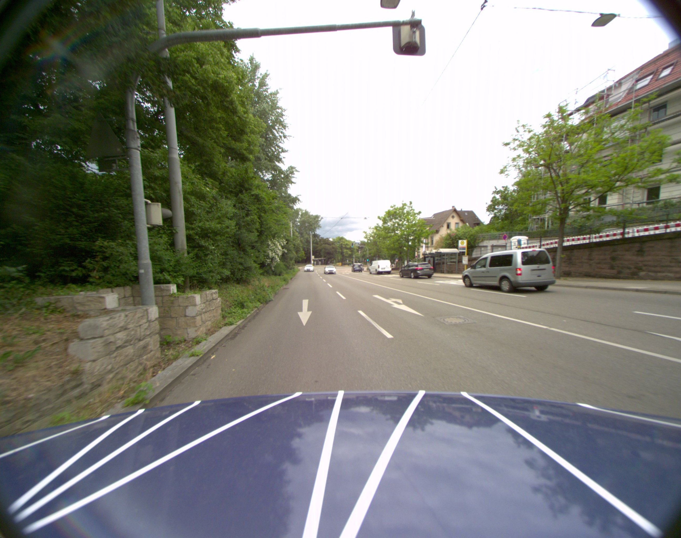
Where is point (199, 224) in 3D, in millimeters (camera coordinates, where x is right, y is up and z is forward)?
(-4600, 1520, 7743)

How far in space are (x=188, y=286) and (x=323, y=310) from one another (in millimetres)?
4398

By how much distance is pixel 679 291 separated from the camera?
849 cm

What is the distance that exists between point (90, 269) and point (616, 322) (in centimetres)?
1150

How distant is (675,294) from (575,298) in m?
2.52

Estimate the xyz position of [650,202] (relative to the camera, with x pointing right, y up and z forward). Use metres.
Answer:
(24.42, 5.43, 18.91)

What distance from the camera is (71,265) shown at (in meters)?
4.49

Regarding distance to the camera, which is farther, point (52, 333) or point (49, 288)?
point (49, 288)

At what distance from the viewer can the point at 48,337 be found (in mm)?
3131

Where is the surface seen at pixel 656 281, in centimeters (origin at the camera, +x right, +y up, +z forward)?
(1453, -44, 1102)

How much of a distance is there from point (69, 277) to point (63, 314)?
1453 millimetres

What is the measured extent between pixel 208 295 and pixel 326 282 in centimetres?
1607

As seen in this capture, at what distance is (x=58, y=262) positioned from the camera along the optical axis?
4456 millimetres

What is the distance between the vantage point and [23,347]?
276cm

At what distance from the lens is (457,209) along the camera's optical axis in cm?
5337

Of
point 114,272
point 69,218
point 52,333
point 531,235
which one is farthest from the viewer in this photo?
point 531,235

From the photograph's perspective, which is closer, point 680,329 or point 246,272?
point 680,329

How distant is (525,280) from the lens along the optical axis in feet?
30.2

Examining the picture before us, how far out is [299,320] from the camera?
25.1ft

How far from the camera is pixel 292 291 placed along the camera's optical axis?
1596 cm

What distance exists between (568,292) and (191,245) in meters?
14.7

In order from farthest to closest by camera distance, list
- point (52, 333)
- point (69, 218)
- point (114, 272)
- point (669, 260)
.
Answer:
point (669, 260)
point (114, 272)
point (69, 218)
point (52, 333)
